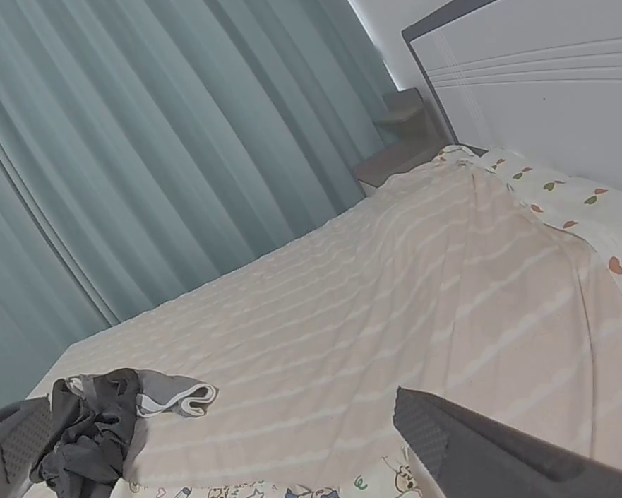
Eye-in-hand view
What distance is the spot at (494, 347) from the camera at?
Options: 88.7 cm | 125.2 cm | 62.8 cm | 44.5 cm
44.5 cm
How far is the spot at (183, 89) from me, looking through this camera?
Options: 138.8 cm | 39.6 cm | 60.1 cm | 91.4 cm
138.8 cm
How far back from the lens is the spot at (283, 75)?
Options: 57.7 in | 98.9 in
57.7 in
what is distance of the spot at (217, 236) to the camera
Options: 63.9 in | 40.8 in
63.9 in
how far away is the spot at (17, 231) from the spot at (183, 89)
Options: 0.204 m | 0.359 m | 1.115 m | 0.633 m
1.115 m
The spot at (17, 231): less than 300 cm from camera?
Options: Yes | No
Yes
